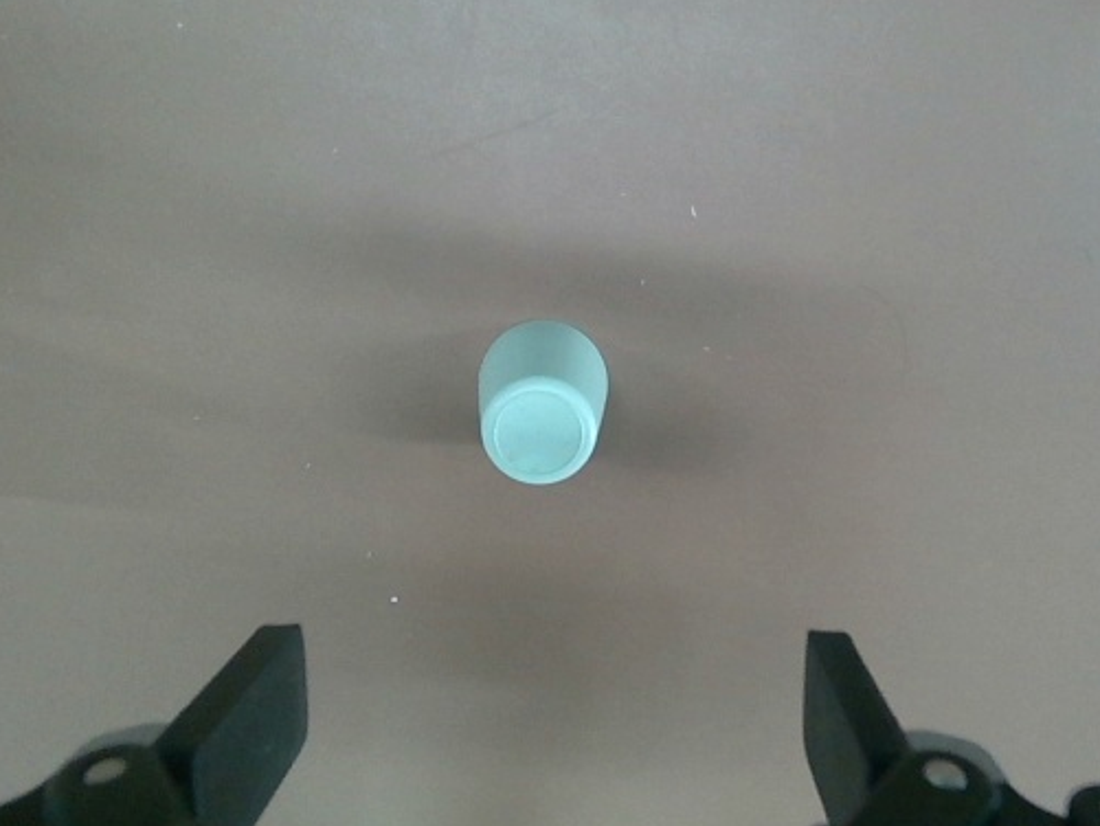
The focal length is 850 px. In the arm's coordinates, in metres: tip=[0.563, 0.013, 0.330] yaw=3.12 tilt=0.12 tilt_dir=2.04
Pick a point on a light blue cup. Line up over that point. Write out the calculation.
Light blue cup: pixel (543, 381)
Going straight down, the gripper lands at: (563, 321)
Offset right in the picture ≈ -0.010 m
Offset up in the picture ≈ -0.014 m
Picture right, in the arm's axes = (cos(yaw), sin(yaw)) = (cos(3.12), sin(3.12)) = (-1.000, 0.022)
Picture up, in the arm's axes = (-sin(yaw), cos(yaw)) = (-0.022, -1.000)
Move = offset right * picture right + offset up * picture up = -0.010 * (-1.000, 0.022) + (-0.014) * (-0.022, -1.000) = (0.010, 0.014) m
New position = tip + move = (0.563, 0.013) + (0.010, 0.014) = (0.573, 0.027) m
Length of the move = sqrt(0.010^2 + 0.014^2) = 0.017 m
Lined up already (within 0.02 m)? 0.017 < 0.02, so yes
